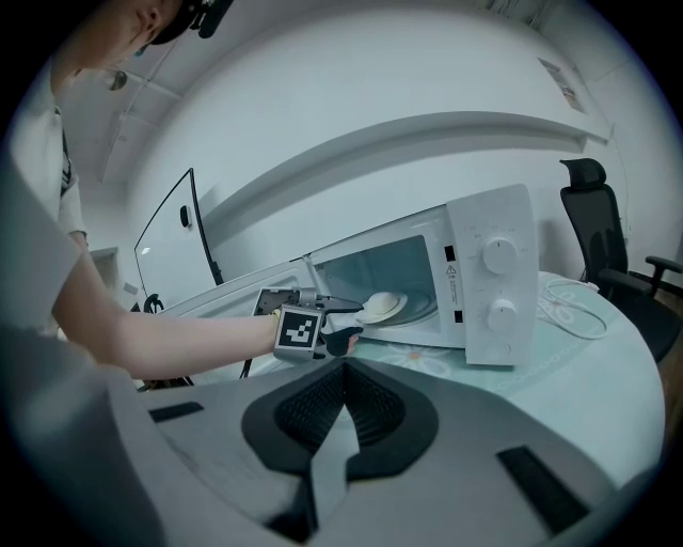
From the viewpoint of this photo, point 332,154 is 702 mm away.
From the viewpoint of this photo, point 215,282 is 700 mm away.
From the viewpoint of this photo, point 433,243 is 215 mm away.
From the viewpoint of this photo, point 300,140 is 607 mm away.
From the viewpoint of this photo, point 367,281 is 605 mm away.
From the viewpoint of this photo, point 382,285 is 599 mm away.
